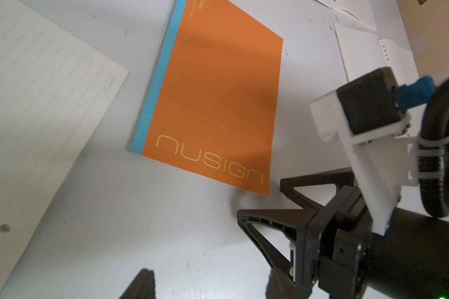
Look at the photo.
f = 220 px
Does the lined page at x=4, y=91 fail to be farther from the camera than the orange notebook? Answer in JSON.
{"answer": "yes"}
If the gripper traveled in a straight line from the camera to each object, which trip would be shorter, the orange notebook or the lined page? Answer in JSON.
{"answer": "the lined page"}
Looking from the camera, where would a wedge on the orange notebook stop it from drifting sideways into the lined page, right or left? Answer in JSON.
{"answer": "left"}
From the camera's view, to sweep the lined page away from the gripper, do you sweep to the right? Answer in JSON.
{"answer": "no"}
